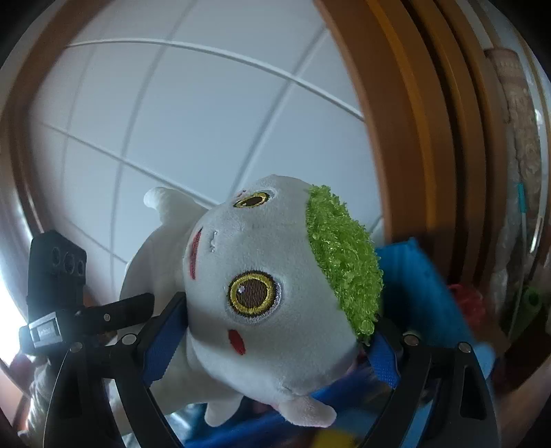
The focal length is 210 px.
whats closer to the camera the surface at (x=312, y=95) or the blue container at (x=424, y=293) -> the blue container at (x=424, y=293)
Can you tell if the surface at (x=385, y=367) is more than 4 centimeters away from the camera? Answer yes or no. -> yes
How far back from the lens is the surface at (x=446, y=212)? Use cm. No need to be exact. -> 41 centimeters
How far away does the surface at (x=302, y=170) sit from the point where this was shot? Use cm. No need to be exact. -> 56 centimeters
